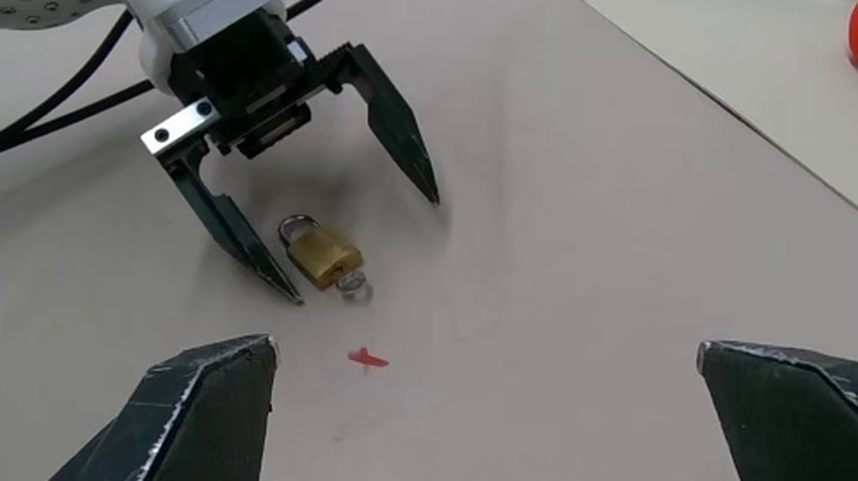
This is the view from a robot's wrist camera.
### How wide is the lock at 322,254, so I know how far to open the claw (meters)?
0.023 meters

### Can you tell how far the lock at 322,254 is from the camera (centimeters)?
27.6 centimeters

